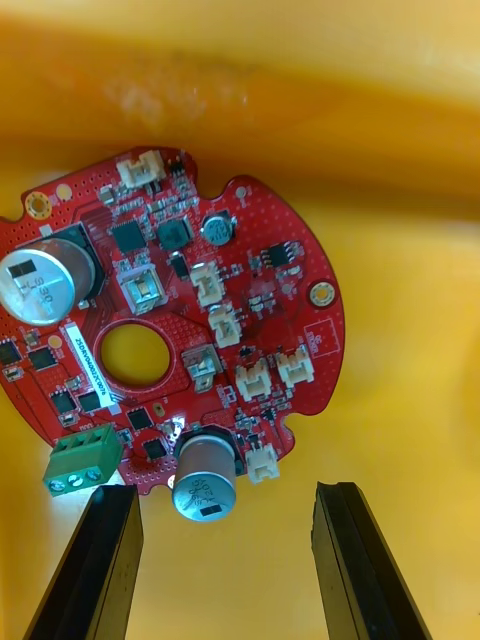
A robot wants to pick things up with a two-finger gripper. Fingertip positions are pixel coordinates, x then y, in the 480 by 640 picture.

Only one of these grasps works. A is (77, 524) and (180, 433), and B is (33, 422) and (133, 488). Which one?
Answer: B

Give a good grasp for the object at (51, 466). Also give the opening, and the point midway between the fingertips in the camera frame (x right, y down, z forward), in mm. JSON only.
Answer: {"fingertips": [[65, 402], [107, 493]], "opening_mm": 32, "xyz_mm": [-39, 38, 107]}

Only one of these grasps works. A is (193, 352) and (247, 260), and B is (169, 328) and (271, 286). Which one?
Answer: B

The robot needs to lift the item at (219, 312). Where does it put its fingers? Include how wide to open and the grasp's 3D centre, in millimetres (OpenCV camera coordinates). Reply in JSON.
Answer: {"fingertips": [[161, 323], [272, 277]], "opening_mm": 29, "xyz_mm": [-3, -2, 94]}

